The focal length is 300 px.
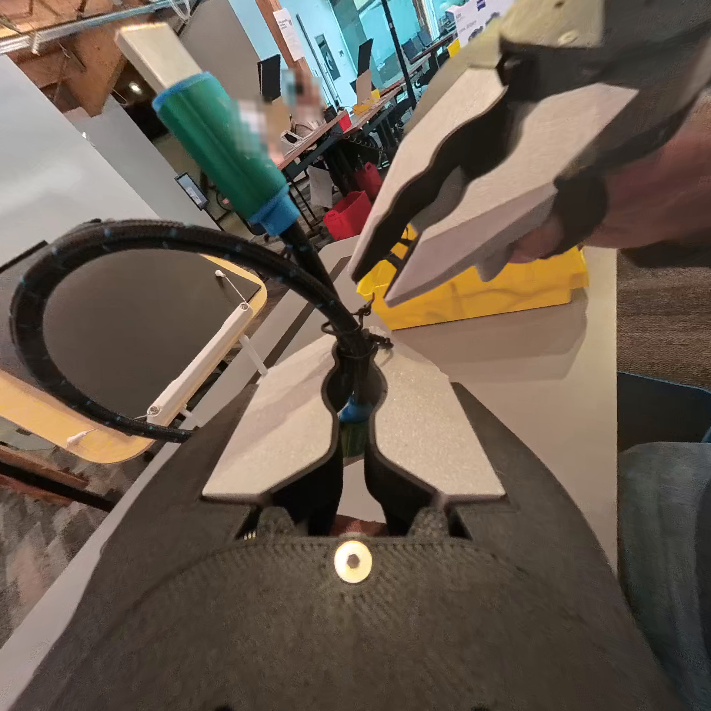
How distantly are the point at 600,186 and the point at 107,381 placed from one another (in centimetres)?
49.6

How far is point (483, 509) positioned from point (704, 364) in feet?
4.206

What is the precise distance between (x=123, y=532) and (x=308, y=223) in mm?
4302

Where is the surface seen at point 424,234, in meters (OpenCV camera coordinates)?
(0.024, -0.043, 0.105)

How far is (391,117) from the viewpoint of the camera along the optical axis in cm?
382.8

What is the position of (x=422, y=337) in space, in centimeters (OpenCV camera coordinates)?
(10.9, -2.9, 48.6)

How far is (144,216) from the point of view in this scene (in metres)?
4.109

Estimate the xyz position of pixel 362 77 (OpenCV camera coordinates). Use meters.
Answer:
(0.072, -2.782, 2.990)

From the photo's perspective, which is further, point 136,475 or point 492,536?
point 136,475

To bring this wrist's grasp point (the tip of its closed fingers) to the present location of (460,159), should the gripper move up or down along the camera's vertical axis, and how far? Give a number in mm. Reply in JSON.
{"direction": "up", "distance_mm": 74}

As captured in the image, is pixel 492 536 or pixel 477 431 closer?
pixel 492 536

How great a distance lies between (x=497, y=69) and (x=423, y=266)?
0.314 ft

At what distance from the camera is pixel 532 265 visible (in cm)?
35.9

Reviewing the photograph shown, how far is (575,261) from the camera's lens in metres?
0.342

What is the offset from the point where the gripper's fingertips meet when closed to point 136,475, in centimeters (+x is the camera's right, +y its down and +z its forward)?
(-143.0, 79.6, 180.8)

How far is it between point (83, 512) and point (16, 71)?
15.106ft

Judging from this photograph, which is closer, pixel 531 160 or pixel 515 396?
pixel 531 160

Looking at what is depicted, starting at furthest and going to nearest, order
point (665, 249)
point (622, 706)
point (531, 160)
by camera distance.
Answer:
point (665, 249), point (531, 160), point (622, 706)

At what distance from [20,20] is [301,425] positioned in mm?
5006

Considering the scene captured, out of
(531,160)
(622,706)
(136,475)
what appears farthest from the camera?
(136,475)

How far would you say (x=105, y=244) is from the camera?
0.208 feet

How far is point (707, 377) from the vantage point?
2.787ft

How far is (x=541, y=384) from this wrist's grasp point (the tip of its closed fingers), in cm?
29.2

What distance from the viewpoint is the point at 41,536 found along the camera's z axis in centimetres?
203.6

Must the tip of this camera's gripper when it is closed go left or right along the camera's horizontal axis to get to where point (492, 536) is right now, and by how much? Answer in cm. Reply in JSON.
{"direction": "right", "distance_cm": 2.5}

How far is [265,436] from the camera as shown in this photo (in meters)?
0.076

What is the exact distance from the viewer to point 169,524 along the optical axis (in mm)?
58
